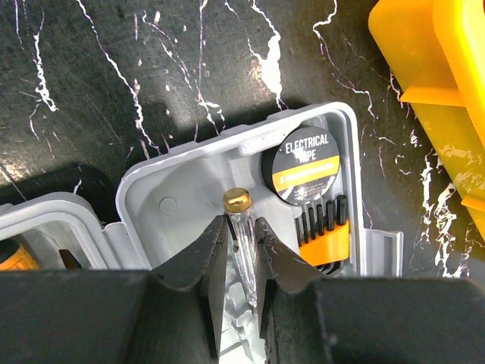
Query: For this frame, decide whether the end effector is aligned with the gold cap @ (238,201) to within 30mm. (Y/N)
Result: Y
